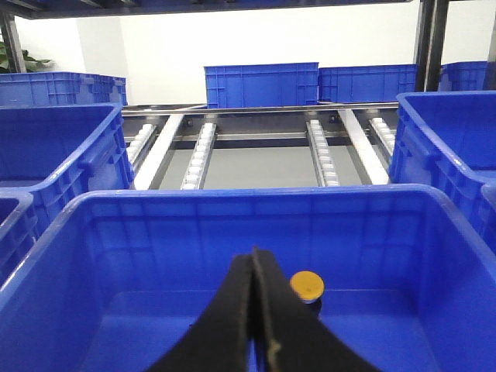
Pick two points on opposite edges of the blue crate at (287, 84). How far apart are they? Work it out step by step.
Physical span ≈ 42.1 cm
Edge pixels: (207, 87), (317, 83)
Span in pixels = sqrt((317 - 207)^2 + (87 - 83)^2) = 110 px
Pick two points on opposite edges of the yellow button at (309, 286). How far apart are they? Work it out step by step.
Physical span ≈ 3.7 cm
Edge pixels: (298, 272), (318, 297)
Span in pixels = sqrt((318 - 298)^2 + (297 - 272)^2) = 32 px
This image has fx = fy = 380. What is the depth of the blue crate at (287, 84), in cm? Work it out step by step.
Distance = focal length * physical span / span in pixels = 380 * 42.1 / 110 = 145.4 cm
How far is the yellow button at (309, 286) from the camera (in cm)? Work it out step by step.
Distance = focal length * physical span / span in pixels = 380 * 3.7 / 32 = 43.9 cm
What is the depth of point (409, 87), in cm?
177.6
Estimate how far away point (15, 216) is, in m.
0.429
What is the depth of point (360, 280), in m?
0.511
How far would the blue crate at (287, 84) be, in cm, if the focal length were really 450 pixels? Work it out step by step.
Distance = focal length * physical span / span in pixels = 450 * 42.1 / 110 = 172.2 cm
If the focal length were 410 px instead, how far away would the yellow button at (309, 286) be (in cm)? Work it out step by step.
Distance = focal length * physical span / span in pixels = 410 * 3.7 / 32 = 47.4 cm
